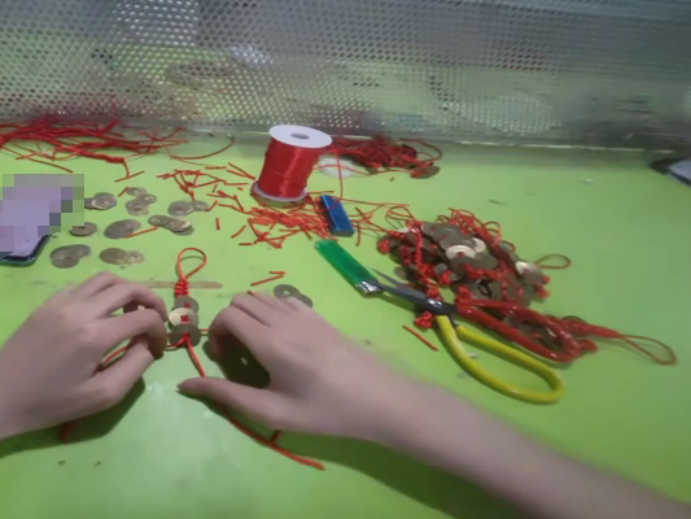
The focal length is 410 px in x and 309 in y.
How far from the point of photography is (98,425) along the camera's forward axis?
224 mm

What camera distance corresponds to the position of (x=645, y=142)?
1.006 m

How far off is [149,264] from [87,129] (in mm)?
343

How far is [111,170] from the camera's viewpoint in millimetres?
426

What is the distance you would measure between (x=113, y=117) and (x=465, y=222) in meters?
0.493

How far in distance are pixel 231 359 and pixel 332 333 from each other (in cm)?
7.2

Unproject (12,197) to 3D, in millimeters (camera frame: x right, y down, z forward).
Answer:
(-329, -80, 330)

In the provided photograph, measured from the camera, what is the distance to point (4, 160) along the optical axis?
0.376 metres

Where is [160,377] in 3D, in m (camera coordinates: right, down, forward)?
(-0.119, 0.107, 0.263)

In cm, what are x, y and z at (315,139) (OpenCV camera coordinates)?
(-2.8, -17.2, 44.7)

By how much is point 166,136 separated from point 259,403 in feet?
1.597

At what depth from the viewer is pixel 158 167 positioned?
45.9cm

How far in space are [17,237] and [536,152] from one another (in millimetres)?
860

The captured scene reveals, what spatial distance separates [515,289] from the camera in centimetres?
45.6

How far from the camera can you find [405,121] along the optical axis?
0.812 meters

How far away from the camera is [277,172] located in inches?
17.82

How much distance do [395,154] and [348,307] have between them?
1.277ft

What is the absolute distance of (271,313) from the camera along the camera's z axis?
28.0 centimetres
